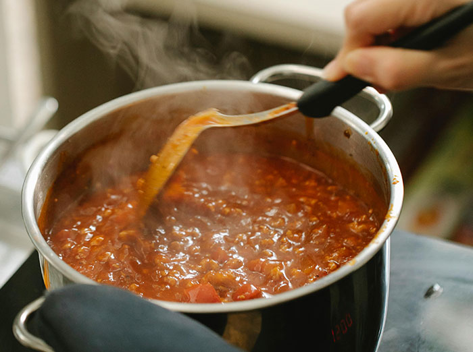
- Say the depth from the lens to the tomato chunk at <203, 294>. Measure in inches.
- 18.6 inches
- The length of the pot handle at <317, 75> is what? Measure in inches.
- 3.8 inches
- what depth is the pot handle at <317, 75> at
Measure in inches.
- 21.8 inches
